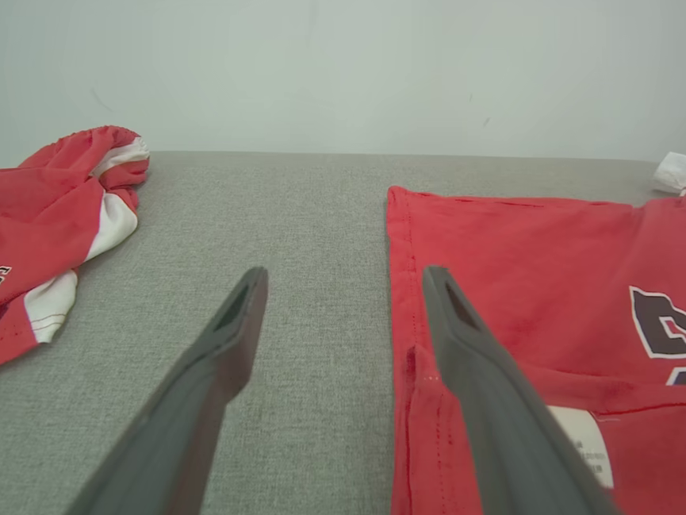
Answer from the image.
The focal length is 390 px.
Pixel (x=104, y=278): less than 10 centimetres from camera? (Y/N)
N
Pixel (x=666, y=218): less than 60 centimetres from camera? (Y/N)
Y
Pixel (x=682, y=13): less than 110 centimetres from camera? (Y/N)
Y
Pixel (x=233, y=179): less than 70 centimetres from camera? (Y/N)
Y
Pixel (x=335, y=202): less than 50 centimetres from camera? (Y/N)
Y
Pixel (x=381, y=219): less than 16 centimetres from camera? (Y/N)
N
